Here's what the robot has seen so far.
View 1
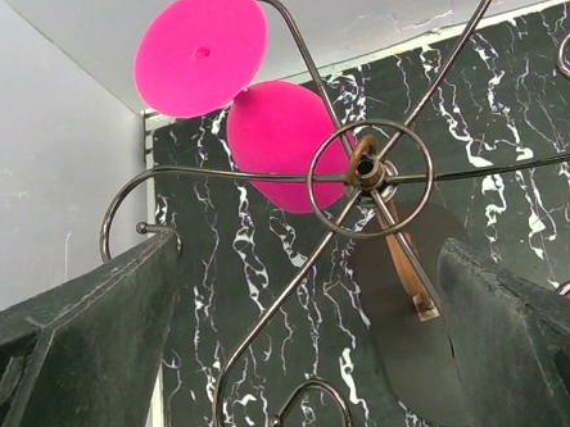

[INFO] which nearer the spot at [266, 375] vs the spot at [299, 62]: The spot at [266, 375]
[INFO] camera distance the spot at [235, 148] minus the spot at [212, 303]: -24.8 centimetres
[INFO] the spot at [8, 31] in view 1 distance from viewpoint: 51.0 centimetres
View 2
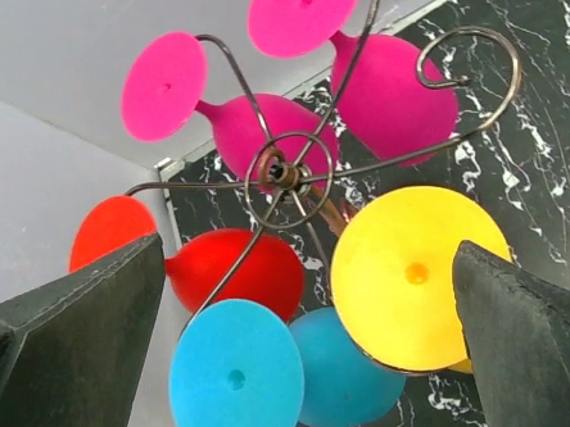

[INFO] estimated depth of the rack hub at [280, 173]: 27.0 centimetres
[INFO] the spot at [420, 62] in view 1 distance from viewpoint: 59.5 centimetres
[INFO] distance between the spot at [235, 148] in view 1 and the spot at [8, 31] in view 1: 33.8 centimetres
